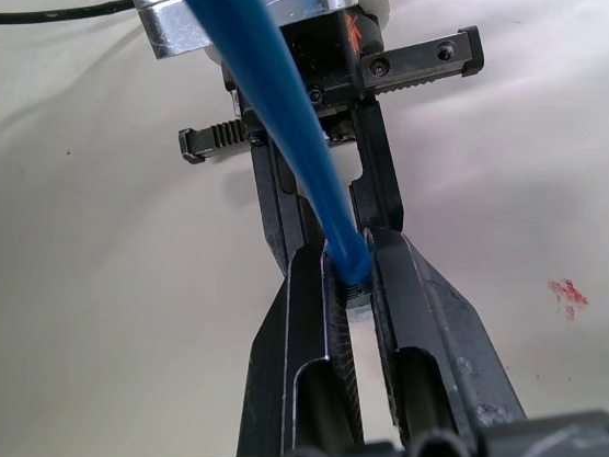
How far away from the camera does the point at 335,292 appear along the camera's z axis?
0.264 feet

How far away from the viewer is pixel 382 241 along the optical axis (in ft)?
0.282

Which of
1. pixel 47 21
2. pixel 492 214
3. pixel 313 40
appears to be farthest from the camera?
pixel 47 21

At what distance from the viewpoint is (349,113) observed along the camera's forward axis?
0.484 ft

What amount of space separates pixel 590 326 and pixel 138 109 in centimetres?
20.7

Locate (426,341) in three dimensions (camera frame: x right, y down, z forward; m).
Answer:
(0.018, 0.017, 0.064)

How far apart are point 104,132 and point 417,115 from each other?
144 millimetres

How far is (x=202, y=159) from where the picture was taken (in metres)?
0.183

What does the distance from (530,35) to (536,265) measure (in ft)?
0.338

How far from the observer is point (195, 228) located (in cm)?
17.6

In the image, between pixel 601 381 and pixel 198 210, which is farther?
pixel 198 210

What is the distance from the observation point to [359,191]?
0.142m

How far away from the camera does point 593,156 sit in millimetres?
160

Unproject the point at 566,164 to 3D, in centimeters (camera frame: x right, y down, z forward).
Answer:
(10.0, -2.4, 16.0)

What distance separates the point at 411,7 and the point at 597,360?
161mm

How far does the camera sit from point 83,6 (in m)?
0.236

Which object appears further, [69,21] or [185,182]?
[69,21]

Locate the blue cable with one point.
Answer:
[287,127]
